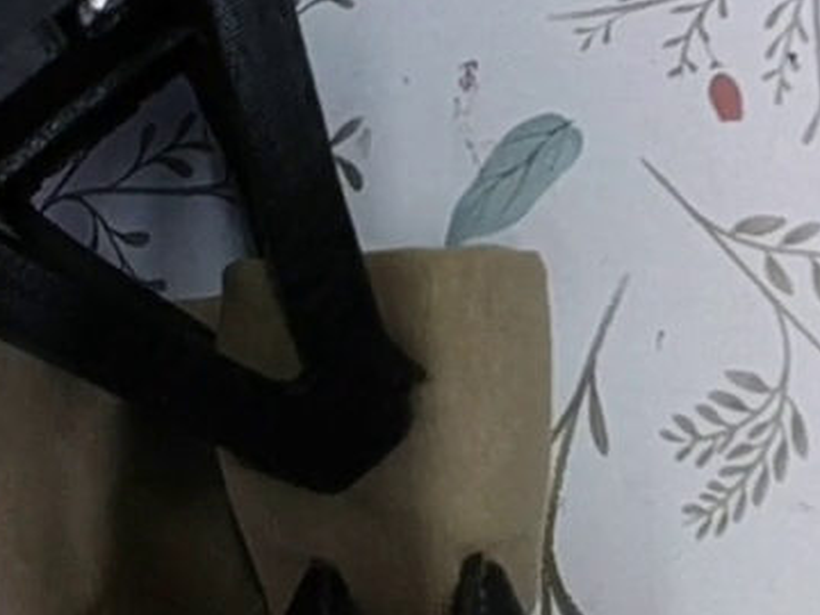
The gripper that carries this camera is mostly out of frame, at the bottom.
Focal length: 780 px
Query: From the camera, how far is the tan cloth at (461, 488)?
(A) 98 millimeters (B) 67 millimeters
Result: A
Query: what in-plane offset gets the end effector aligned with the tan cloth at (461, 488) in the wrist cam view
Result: Right: 8 millimeters and up: 11 millimeters.
